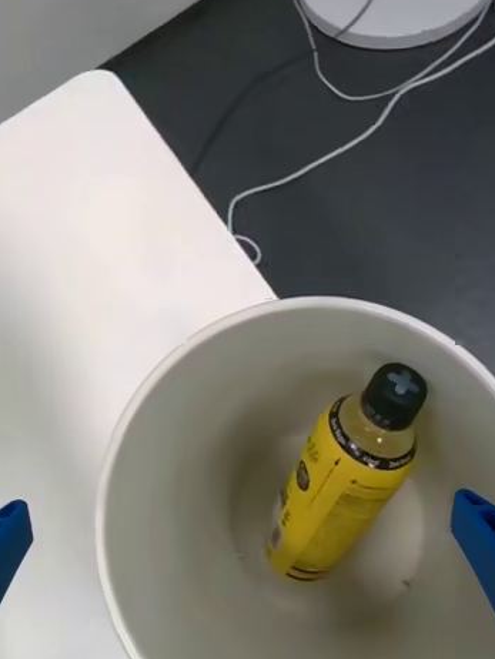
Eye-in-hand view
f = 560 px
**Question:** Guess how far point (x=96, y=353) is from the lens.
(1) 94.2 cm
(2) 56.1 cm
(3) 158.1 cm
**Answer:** 2

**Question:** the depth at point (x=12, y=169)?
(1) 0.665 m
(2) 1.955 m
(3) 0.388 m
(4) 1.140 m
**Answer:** 1

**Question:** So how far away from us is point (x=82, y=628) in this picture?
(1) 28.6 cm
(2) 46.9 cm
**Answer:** 2

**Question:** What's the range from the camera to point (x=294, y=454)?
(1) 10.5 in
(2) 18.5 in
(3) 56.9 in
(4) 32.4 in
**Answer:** 2

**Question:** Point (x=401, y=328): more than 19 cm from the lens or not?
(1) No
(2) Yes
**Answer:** 2

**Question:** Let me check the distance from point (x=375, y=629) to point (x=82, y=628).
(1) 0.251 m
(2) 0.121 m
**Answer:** 1

